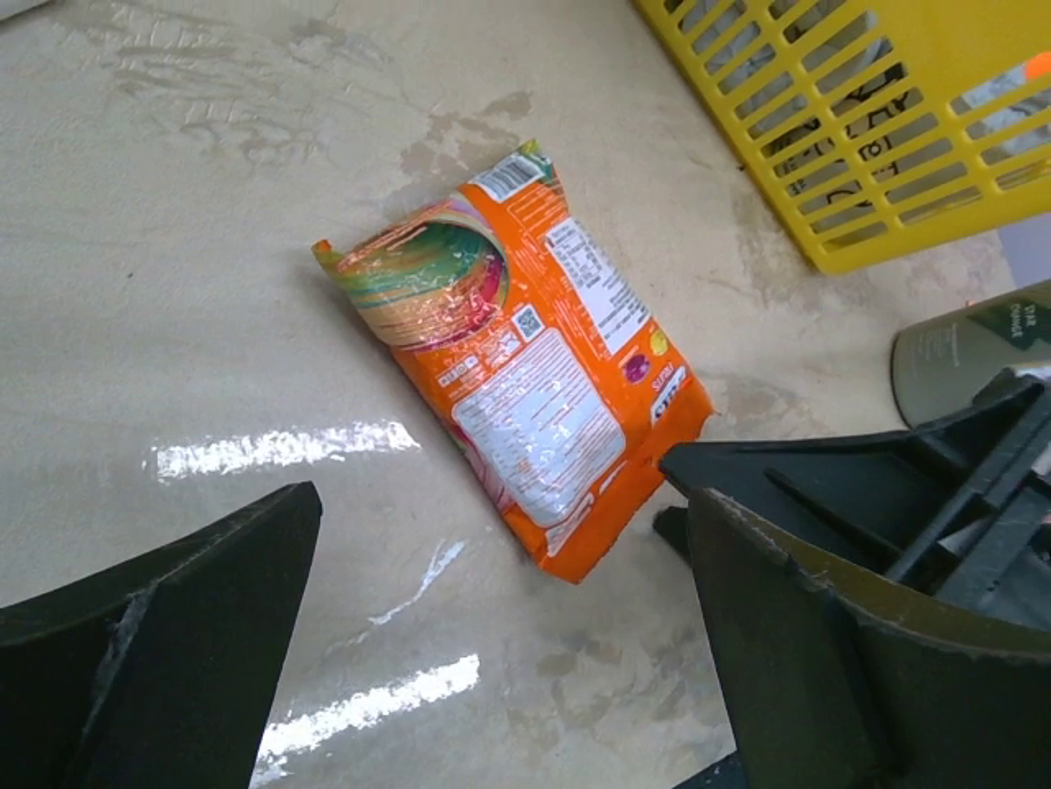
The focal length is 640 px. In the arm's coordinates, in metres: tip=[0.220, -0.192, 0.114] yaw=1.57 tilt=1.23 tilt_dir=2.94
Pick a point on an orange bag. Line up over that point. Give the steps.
Orange bag: at (560, 387)
Where the gripper would land: (370, 546)
Error right in the image ≈ 0.062 m
Error up in the image ≈ 0.063 m
Image right, in the arm's axes = (cos(yaw), sin(yaw)) = (cos(1.57), sin(1.57)) = (0.001, 1.000)
Image up, in the arm's axes = (-sin(yaw), cos(yaw)) = (-1.000, 0.001)
Move = error right * image right + error up * image up = 0.062 * (0.001, 1.000) + 0.063 * (-1.000, 0.001) = (-0.063, 0.062) m
Target = tip + move = (0.220, -0.192) + (-0.063, 0.062) = (0.157, -0.130) m
Distance to move = sqrt((-0.063)^2 + 0.062^2) = 0.088 m
Lined up before moving (within 0.02 m)? 0.088 >= 0.02, so no
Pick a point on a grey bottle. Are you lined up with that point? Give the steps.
Grey bottle: at (946, 357)
Where the gripper would land: (370, 546)
Error right in the image ≈ 0.352 m
Error up in the image ≈ 0.135 m
Image right, in the arm's axes = (cos(yaw), sin(yaw)) = (cos(1.57), sin(1.57)) = (0.001, 1.000)
Image up, in the arm's axes = (-sin(yaw), cos(yaw)) = (-1.000, 0.001)
Move = error right * image right + error up * image up = 0.352 * (0.001, 1.000) + 0.135 * (-1.000, 0.001) = (-0.135, 0.352) m
Target = tip + move = (0.220, -0.192) + (-0.135, 0.352) = (0.085, 0.160) m
Distance to move = sqrt((-0.135)^2 + 0.352^2) = 0.377 m
Lined up (within 0.02 m)? 0.377 >= 0.02, so no
